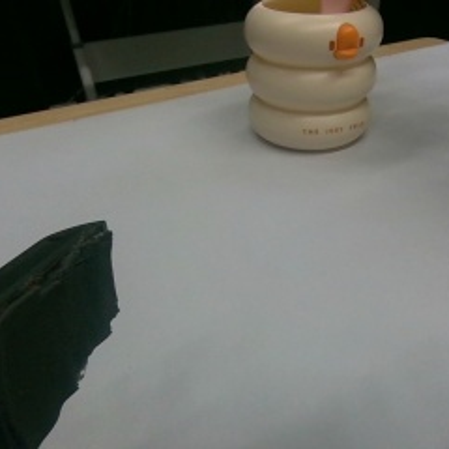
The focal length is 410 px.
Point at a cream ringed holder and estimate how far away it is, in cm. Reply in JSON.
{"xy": [315, 73], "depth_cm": 28.2}
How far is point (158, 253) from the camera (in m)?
0.227
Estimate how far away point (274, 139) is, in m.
0.318
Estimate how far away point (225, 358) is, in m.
0.175
